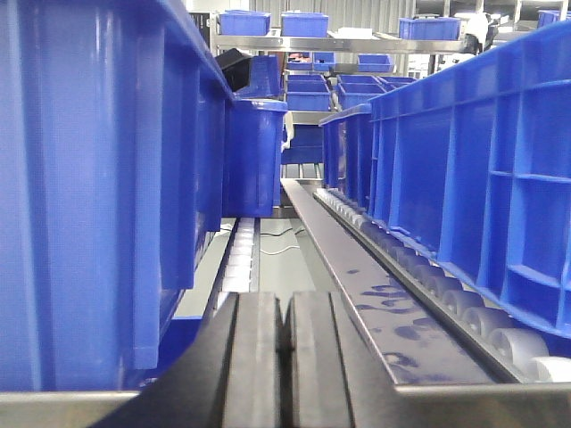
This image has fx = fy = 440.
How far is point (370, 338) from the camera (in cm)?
25.1
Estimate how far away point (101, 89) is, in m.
0.169
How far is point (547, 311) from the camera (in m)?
0.237
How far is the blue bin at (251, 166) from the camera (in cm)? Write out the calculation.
Actual size: about 17.9 cm
Endpoints: (247, 216), (258, 100)
Apparent size = sqrt((258 - 247)^2 + (216 - 100)^2) = 117 px
Depth = focal length * actual size / apparent size = 440 * 17.9 / 117 = 67.3 cm
